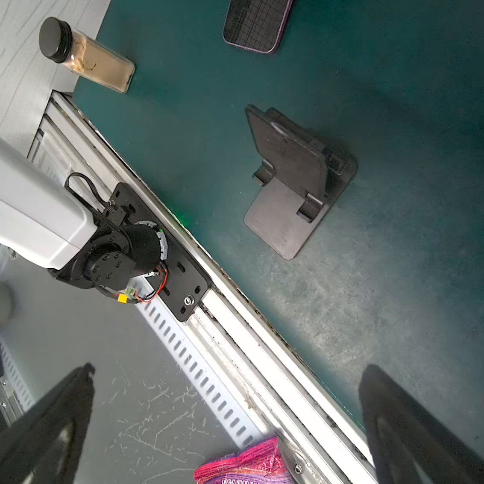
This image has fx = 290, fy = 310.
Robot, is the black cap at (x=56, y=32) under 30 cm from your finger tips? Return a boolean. false
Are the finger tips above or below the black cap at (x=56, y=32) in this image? below
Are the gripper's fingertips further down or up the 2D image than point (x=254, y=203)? down
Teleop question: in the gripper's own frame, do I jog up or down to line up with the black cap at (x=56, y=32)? up
